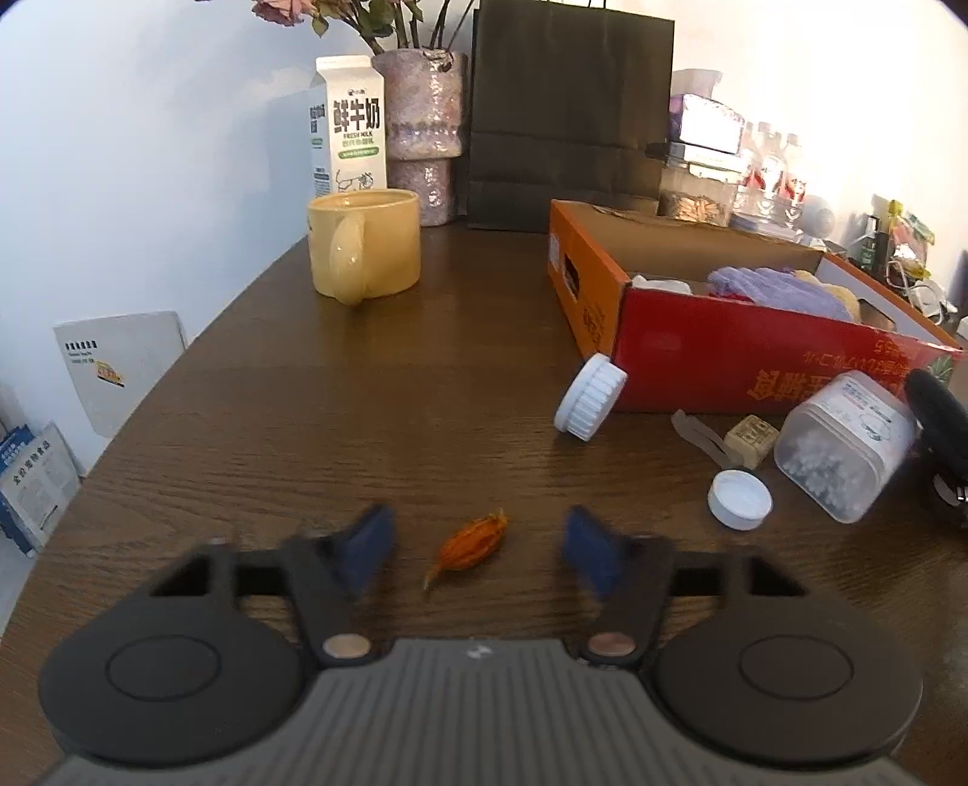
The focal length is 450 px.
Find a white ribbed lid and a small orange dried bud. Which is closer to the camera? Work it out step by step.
White ribbed lid: at (590, 396), depth ≈ 19.3 cm
Small orange dried bud: at (469, 547), depth ≈ 15.4 cm
Comparison: 15.4 < 19.3
Closer: small orange dried bud
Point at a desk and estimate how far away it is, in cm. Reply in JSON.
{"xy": [362, 436], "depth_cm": 21.6}
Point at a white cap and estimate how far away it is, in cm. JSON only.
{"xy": [739, 500], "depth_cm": 17.0}
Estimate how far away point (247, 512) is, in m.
0.17
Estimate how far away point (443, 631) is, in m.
0.14
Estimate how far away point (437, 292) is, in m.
0.37
